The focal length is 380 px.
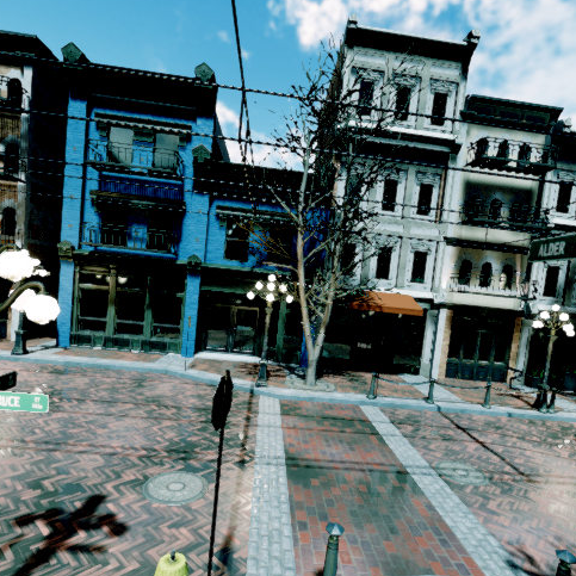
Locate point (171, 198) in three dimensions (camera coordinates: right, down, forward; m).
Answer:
(-4.78, -3.61, 16.16)

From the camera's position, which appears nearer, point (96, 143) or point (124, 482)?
point (124, 482)

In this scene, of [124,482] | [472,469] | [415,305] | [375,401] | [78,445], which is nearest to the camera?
[124,482]

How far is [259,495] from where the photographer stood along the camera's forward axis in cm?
612

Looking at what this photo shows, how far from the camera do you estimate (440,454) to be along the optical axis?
27.9ft

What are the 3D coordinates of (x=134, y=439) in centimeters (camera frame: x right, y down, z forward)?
(-322, 320, 787)

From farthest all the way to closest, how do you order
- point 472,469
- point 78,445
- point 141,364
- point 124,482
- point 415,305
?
point 415,305
point 141,364
point 472,469
point 78,445
point 124,482

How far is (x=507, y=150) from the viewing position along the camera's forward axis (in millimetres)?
17246

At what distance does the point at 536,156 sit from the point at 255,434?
15.7 metres

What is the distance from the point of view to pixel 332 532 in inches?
151

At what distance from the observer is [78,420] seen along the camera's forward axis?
28.2 ft

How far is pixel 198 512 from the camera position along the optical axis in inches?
218

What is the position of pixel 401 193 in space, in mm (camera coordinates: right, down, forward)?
(5047, -4101, 17153)

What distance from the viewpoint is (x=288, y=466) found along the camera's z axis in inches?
285

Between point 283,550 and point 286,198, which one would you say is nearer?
point 283,550

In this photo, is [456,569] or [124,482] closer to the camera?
[456,569]

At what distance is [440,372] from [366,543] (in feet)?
42.3

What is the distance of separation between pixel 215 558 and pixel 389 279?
13.9 metres

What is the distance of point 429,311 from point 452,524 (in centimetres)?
1187

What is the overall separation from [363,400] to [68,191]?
45.5ft

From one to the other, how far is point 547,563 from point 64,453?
8.11 metres

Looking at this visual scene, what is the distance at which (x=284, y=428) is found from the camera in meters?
9.21

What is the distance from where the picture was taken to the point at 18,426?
8.00m
